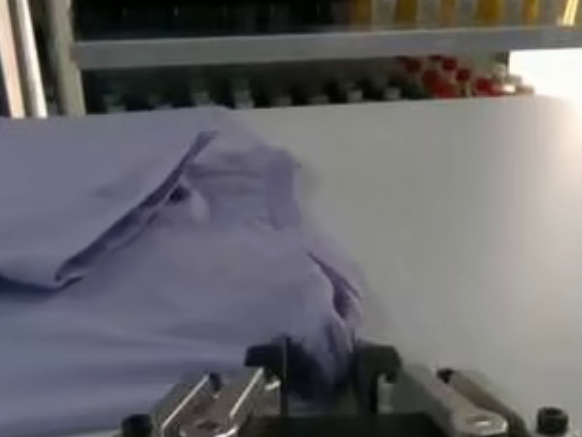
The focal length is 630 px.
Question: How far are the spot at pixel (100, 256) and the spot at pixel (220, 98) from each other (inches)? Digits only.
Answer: 34.5

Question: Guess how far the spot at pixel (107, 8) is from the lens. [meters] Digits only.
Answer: 0.914

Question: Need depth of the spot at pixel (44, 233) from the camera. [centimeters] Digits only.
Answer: 28.5

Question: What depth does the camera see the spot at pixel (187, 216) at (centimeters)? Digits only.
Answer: 31.4

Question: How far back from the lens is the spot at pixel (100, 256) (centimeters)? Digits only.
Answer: 28.2

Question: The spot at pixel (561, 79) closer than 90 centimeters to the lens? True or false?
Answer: False

